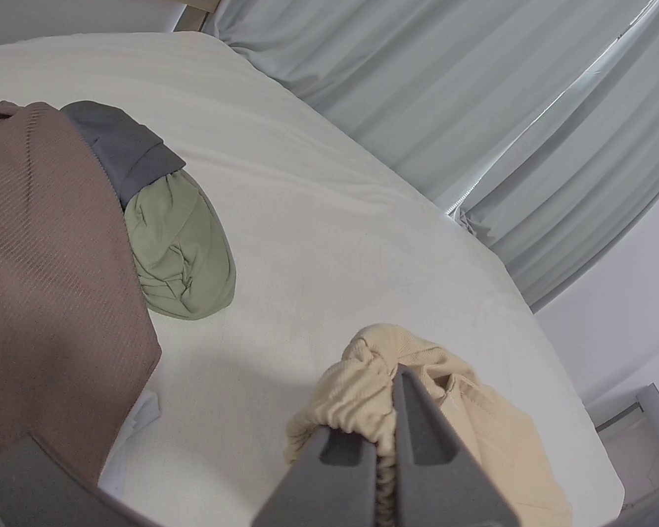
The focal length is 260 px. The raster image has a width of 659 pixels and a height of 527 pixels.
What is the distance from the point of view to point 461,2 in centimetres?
58.8

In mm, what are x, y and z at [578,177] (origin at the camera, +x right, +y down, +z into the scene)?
(1440, -475, 1001)

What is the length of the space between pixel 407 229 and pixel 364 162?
0.353 metres

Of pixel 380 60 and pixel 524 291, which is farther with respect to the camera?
pixel 524 291

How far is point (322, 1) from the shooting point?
2.203 ft

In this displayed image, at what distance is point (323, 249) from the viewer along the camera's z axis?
0.381m

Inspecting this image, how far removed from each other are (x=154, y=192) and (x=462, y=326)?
1.780 feet

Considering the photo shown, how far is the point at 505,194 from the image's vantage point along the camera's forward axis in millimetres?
1121

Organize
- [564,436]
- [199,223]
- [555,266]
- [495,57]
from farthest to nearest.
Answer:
[555,266], [495,57], [564,436], [199,223]

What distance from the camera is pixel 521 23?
0.579 meters

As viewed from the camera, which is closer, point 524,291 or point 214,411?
point 214,411

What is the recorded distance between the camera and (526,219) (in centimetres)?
126.7

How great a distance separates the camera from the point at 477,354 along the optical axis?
44.1 centimetres

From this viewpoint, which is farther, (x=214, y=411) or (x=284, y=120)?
(x=284, y=120)

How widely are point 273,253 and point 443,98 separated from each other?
3.386 ft

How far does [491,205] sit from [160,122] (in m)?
1.426

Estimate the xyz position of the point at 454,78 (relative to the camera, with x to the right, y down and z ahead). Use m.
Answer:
(0.494, -0.765, 0.808)

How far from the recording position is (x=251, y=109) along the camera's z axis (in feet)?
1.798

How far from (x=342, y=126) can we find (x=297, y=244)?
0.868m

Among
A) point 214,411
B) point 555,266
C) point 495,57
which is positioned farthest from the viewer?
point 555,266

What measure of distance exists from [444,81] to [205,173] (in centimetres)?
102.3

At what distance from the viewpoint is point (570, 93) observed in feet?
2.345

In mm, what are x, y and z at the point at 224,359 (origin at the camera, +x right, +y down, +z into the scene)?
(-87, 79, 204)
